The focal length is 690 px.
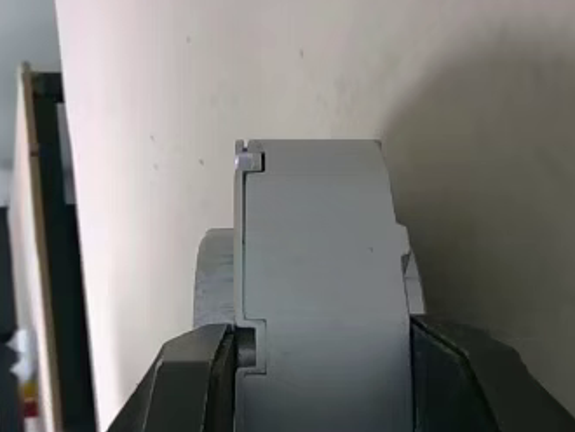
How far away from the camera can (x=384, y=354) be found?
0.296ft

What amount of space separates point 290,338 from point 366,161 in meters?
0.035

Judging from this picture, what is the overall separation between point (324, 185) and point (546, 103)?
0.143 feet

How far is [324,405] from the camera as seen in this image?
90 mm

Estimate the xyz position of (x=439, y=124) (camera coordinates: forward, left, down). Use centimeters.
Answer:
(14.6, -3.1, -1.9)

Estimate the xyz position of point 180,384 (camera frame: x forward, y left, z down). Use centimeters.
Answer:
(7.3, 1.2, 1.8)

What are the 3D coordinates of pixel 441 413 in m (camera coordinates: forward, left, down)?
(0.080, -0.018, 0.023)

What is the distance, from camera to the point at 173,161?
0.329 metres

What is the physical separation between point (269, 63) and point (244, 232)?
0.133 meters

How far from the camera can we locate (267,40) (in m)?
0.222

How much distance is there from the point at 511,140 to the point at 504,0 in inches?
0.98

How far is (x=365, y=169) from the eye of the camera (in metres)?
0.108

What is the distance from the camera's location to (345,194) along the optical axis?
103 mm

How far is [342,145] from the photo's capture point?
11.5 centimetres

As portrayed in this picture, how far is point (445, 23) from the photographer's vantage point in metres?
0.143

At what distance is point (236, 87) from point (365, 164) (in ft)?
0.481

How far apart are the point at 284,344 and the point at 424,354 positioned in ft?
0.058

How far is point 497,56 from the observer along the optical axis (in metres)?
0.130
